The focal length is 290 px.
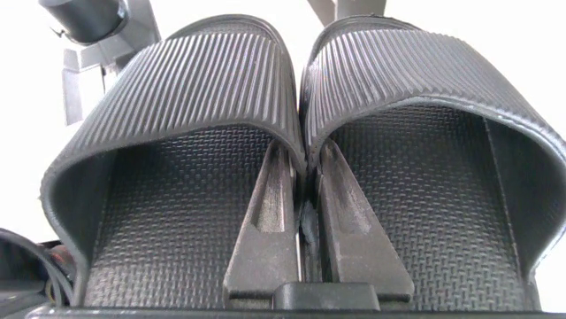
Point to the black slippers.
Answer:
(292, 106)

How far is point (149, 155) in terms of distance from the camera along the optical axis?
0.124 meters

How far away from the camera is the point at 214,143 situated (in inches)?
4.92

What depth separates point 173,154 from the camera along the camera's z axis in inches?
4.87

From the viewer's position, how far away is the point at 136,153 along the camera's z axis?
12.3cm

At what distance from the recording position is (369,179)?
4.52 inches

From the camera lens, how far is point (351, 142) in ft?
0.400

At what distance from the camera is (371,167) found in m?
0.118
